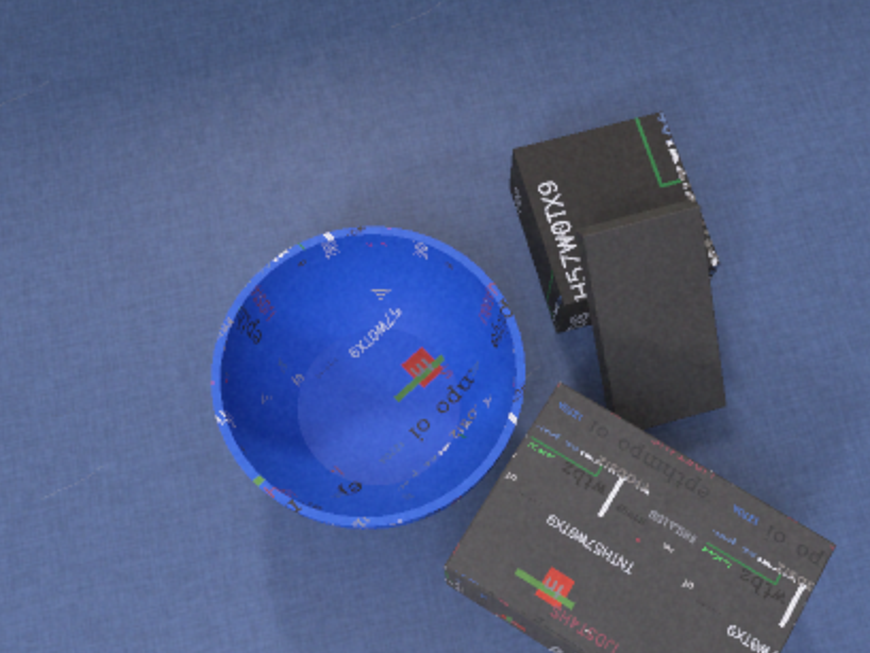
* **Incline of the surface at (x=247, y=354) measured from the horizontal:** 73 degrees
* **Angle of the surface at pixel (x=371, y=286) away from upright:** 30 degrees
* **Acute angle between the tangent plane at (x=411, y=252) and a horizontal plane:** 83 degrees
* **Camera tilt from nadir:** 20 degrees
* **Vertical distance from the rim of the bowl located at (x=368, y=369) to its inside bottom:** 2.0 inches
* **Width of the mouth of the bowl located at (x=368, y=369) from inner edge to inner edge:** 4.4 inches
